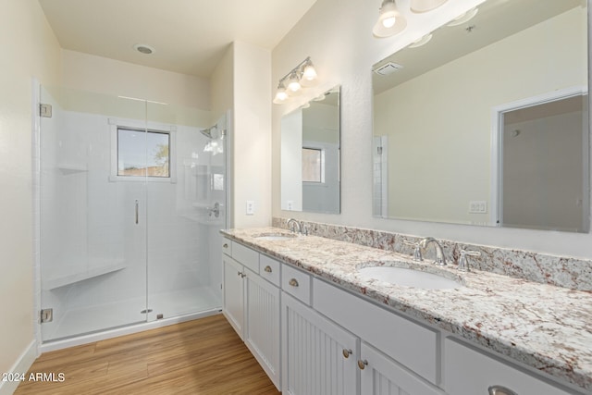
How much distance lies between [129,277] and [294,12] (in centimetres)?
278

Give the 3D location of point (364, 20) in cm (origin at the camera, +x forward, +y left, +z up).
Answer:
(160, -41, 104)

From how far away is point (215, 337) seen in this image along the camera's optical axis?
2.18 m

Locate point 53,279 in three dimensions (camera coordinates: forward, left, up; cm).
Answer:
(216, 193, -66)

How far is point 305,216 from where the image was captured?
216 centimetres

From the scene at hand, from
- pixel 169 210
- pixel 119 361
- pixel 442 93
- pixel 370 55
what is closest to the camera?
pixel 442 93

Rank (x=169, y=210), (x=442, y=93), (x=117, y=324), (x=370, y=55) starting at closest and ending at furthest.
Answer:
(x=442, y=93), (x=370, y=55), (x=117, y=324), (x=169, y=210)

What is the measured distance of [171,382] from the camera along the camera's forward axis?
1652mm

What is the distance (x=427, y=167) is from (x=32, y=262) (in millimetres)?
2644

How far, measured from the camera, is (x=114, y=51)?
2662 millimetres

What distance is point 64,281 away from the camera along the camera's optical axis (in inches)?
89.6

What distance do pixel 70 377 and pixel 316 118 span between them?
92.1 inches

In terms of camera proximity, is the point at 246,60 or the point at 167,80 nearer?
the point at 246,60

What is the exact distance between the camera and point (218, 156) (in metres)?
2.72

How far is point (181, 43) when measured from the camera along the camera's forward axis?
252 centimetres

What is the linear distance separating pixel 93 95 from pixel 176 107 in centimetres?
69

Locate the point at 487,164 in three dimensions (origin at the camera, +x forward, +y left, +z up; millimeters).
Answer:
(1038, -733, 127)

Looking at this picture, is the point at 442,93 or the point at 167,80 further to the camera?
the point at 167,80

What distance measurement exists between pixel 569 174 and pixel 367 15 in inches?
51.3

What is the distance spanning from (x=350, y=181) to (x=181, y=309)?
202cm

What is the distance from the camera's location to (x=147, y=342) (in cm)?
212

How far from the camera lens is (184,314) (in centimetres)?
251

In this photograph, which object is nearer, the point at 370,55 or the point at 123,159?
the point at 370,55
